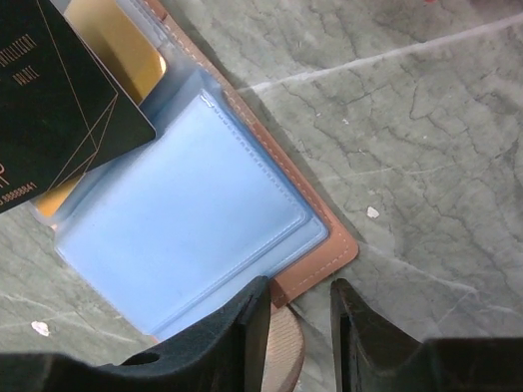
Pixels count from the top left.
**Which side of the image, left or right, is farther from the gold card at (x=138, y=65)?**
right

**Shifting the gripper to the camera's right: is that moving closer to the gold card at (x=138, y=65)?**
no

**Which direction, right or left, do you sweep the black VIP credit card at (x=62, y=119) to get it closer to the gripper, as the camera sees it?**
right

